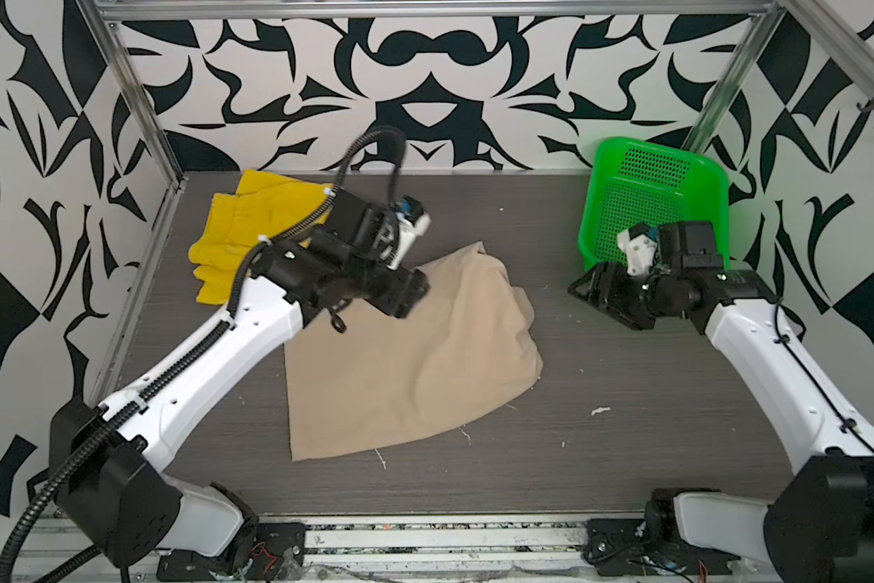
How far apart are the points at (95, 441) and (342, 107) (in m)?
0.875
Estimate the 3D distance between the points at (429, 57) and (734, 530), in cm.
87.6
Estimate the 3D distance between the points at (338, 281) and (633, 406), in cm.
60.3
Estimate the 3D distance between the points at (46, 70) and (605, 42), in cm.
99.9
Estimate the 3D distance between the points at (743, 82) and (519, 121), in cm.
44.4
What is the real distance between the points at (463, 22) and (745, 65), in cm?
55.8
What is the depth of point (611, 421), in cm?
88.2
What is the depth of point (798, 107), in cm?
92.5
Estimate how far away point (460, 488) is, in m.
0.815
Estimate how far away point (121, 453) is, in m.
0.400
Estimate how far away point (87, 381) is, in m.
0.947
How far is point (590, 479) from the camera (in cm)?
82.3
